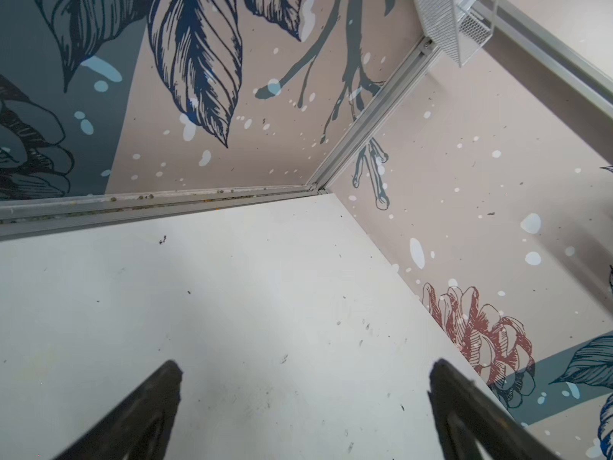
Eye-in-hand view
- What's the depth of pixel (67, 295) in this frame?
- 18.6 cm
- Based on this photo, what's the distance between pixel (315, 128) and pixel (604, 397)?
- 68.1 cm
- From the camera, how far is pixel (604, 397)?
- 46.4 cm
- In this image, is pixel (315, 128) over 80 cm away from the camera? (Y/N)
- N
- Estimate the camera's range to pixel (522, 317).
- 50.7 cm
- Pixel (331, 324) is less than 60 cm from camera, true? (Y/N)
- Y
